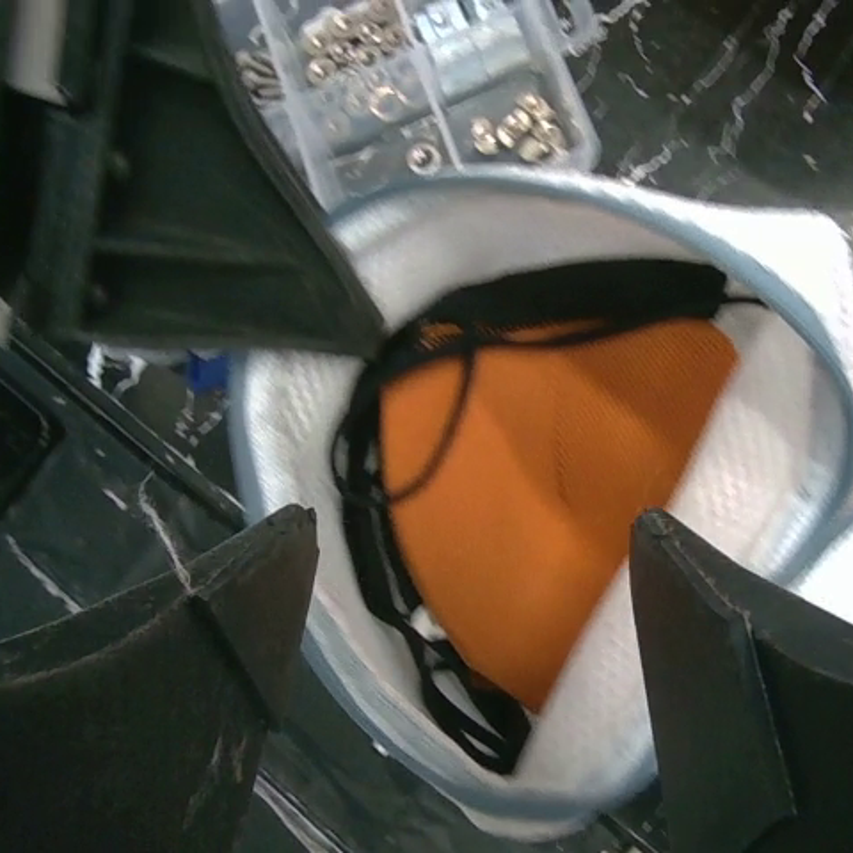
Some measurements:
The laundry bag at [493, 230] is located 84mm from the end effector's fingertips.
To be level with the orange fabric at [509, 514], the gripper must still advance 49mm.
